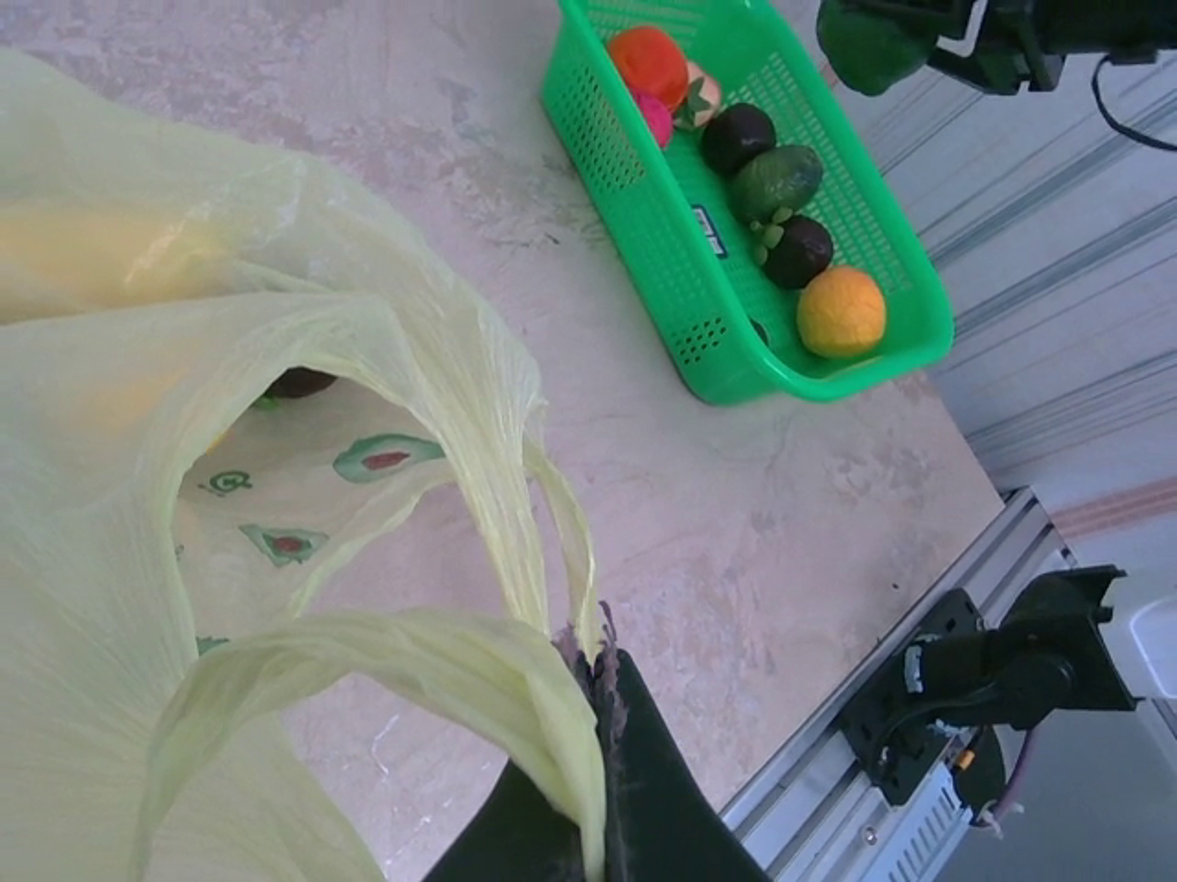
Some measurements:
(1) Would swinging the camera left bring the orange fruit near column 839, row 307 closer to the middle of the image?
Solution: no
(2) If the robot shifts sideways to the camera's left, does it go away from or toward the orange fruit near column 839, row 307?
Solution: away from
